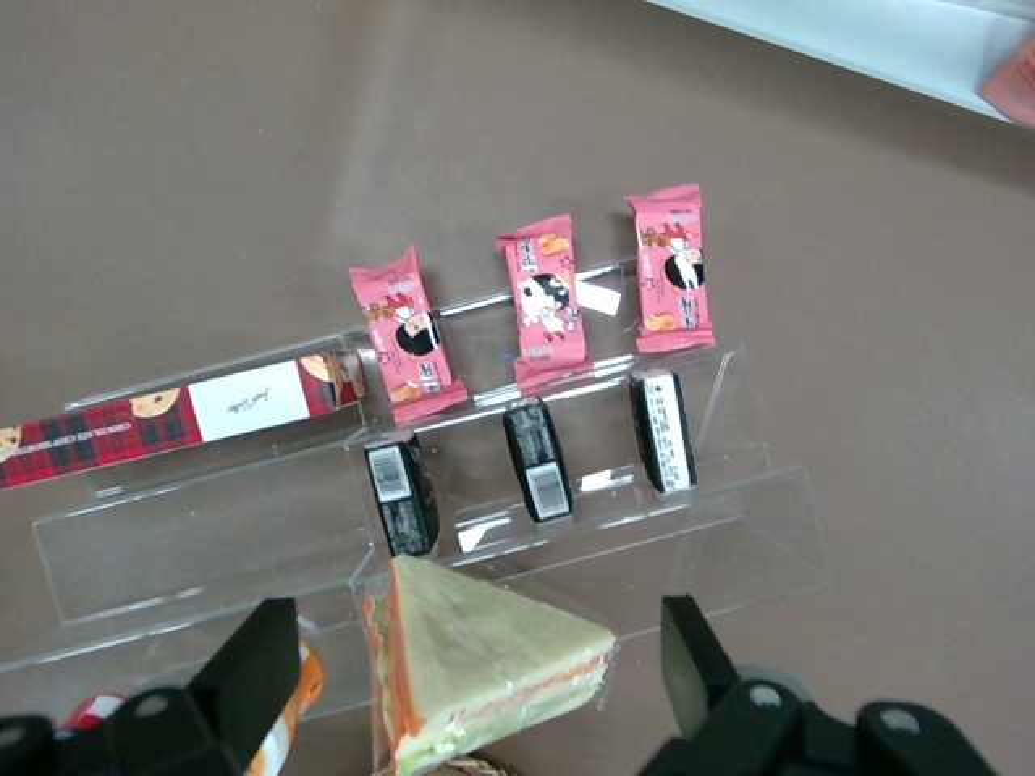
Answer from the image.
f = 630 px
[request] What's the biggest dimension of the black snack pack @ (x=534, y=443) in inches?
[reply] Around 3 in.
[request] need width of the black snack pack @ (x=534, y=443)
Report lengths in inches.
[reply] Around 1 in.
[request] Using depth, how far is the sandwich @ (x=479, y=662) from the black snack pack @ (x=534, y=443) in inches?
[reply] Around 5 in.
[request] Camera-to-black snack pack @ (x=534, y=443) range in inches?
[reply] Around 15 in.
